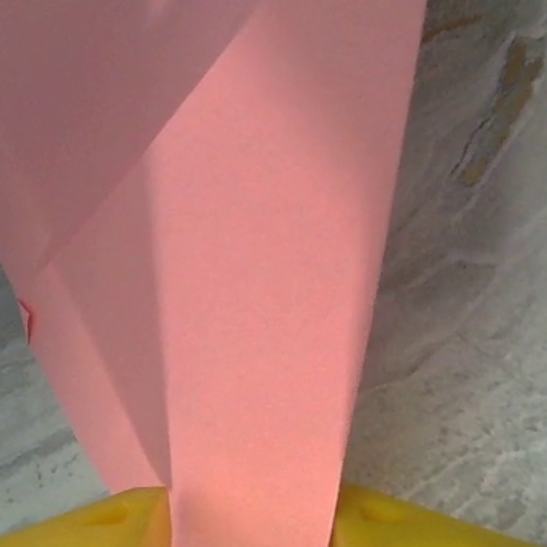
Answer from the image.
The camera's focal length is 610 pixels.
For alignment with the slim salmon-pink paper plane seen at x=166, y=102, how should the TCP move sideways and vertically in the tool frame?
1) left: 12mm, then down: 57mm
2) left: 12mm, then up: 57mm
2) left: 12mm, then up: 57mm
How far past the fingertips, in the pointing direction, is the slim salmon-pink paper plane seen at x=166, y=102?
1) 15mm
2) 117mm
3) 30mm
4) 60mm
3) 30mm
